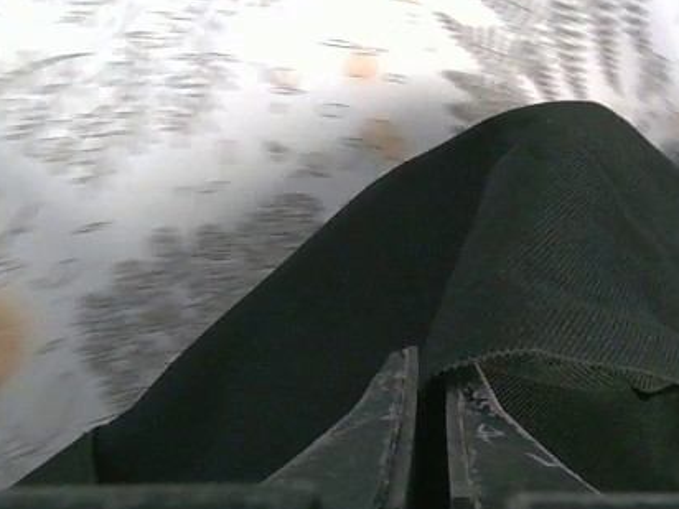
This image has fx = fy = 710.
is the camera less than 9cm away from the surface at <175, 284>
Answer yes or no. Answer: No.
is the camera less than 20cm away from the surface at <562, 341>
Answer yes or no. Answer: Yes.
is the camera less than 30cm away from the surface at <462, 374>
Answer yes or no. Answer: Yes.
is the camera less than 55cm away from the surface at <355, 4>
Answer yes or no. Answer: Yes.
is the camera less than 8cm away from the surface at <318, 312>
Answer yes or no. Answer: No.
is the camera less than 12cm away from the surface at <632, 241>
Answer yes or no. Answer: No.
